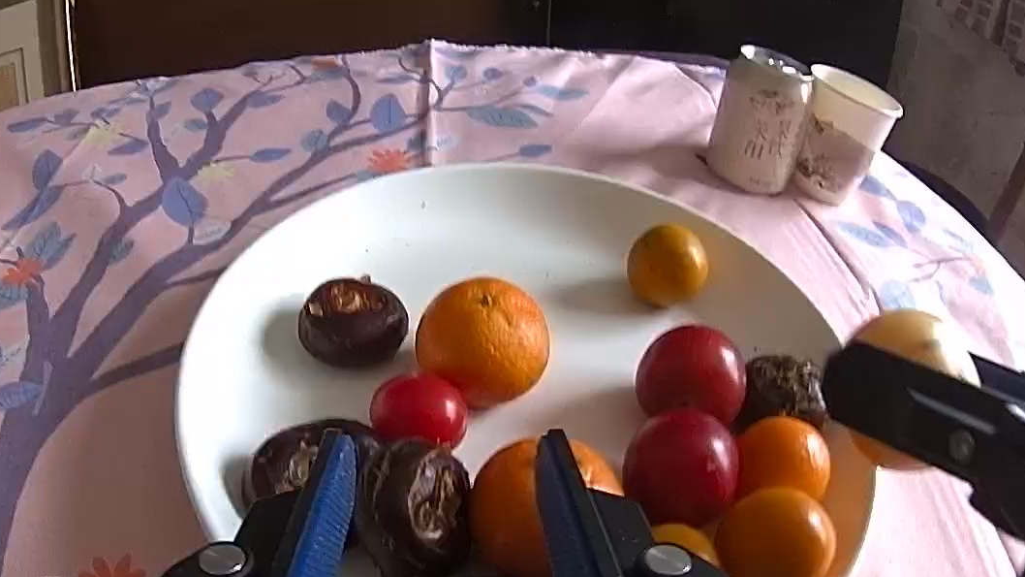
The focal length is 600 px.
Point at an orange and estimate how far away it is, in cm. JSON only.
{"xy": [480, 339], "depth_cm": 19.4}
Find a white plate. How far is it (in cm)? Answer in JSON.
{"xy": [549, 230], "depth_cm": 29.2}
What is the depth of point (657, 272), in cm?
24.8
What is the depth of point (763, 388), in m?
0.196
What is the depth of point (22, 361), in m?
0.224
